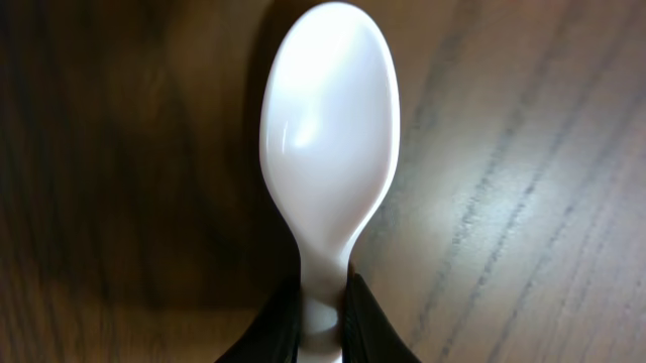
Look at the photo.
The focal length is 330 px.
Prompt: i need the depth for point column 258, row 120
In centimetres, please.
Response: 8.3

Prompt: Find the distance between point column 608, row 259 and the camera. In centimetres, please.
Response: 9.5

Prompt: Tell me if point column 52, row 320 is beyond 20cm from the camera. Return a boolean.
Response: false

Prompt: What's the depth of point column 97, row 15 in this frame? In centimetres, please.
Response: 7.6

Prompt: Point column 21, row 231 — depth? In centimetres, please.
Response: 9.2

